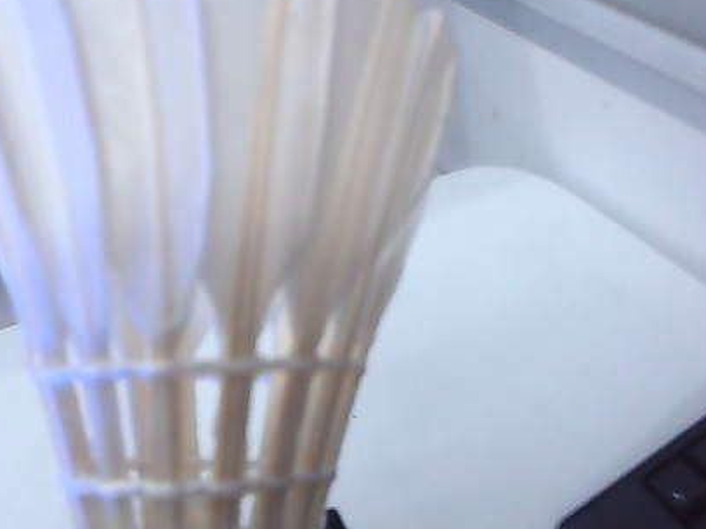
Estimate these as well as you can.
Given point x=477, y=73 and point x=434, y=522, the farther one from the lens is point x=477, y=73.
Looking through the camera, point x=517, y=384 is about 35.8 cm away.
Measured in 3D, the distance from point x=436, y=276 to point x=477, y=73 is 18.1 cm.
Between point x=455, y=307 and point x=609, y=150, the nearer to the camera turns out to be point x=455, y=307.
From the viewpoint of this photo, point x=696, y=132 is 40.5 cm away.
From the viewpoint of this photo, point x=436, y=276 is 40.9 cm away.
